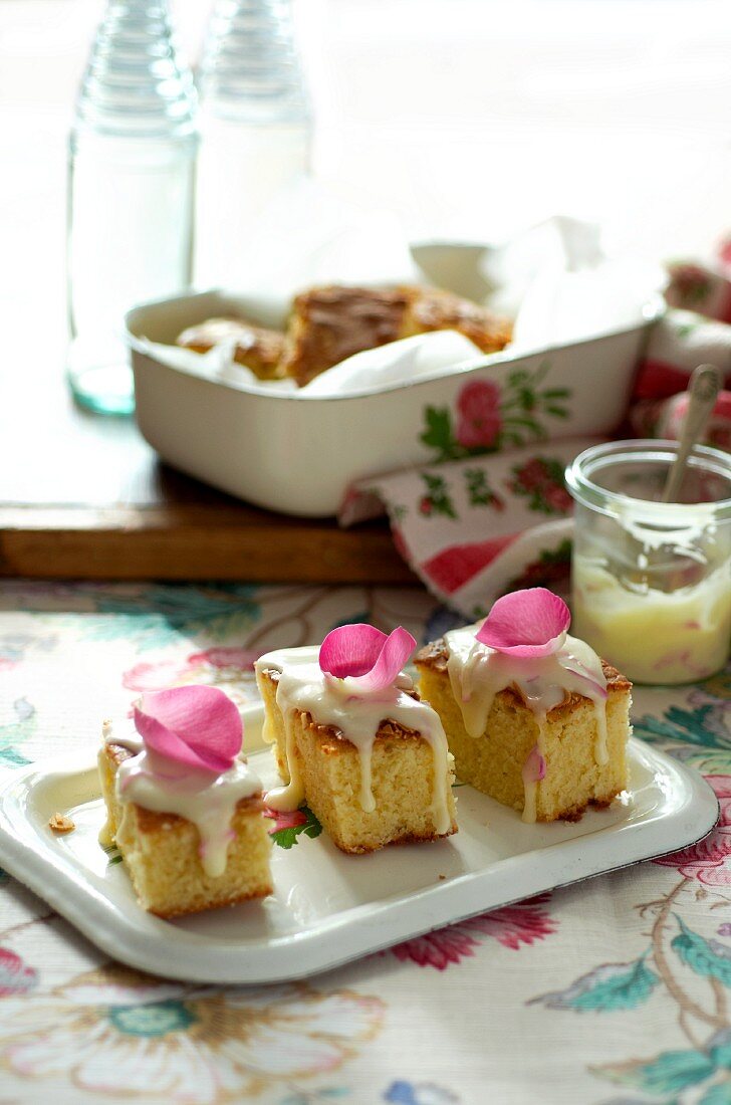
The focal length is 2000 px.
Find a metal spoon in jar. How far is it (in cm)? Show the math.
Pixel: (693, 424)
Endpoints: (667, 501), (712, 365)
Apparent span = √((712 - 667)² + (501 - 365)²) = 143 px
Actual span ≈ 5.9 cm
Depth = focal length × actual span / apparent span = 2000 × 5.9 / 143 = 82.5 cm
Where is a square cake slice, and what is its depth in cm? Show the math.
Pixel: (524, 735)
Endpoints: (421, 693), (627, 775)
Apparent span = √((627 - 421)² + (775 - 693)²) = 222 px
Actual span ≈ 7.7 cm
Depth = focal length × actual span / apparent span = 2000 × 7.7 / 222 = 69.4 cm
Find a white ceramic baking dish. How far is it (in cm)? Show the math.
Pixel: (361, 423)
Endpoints: (141, 419), (627, 397)
Apparent span = √((627 - 141)² + (419 - 397)²) = 486 px
Actual span ≈ 21.2 cm
Depth = focal length × actual span / apparent span = 2000 × 21.2 / 486 = 87.2 cm
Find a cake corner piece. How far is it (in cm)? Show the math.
Pixel: (180, 839)
Endpoints: (98, 761), (266, 894)
Apparent span = √((266 - 98)² + (894 - 761)²) = 214 px
Actual span ≈ 6.8 cm
Depth = focal length × actual span / apparent span = 2000 × 6.8 / 214 = 63.6 cm
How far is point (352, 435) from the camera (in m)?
0.851
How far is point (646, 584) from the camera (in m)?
0.796
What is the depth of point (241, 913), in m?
0.641
